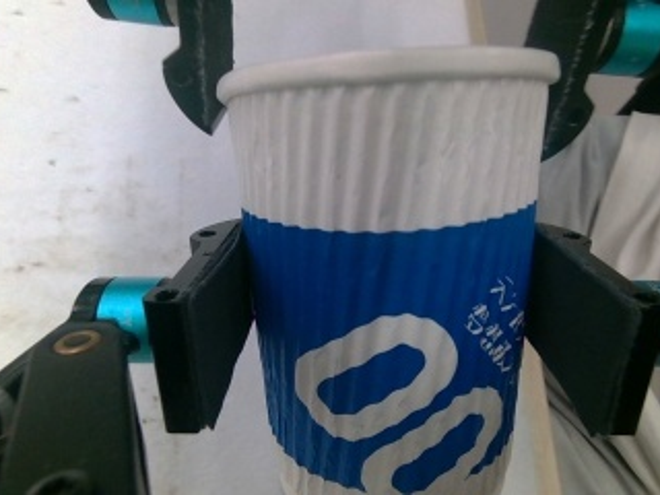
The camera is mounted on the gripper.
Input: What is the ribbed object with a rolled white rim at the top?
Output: It is a paper cup.
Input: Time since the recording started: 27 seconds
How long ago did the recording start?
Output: The recording started 27 seconds ago.
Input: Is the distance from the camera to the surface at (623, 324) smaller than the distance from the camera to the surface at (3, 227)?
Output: Yes
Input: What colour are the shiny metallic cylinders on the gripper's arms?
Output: They are teal.
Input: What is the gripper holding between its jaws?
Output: It is holding a white and blue cup.
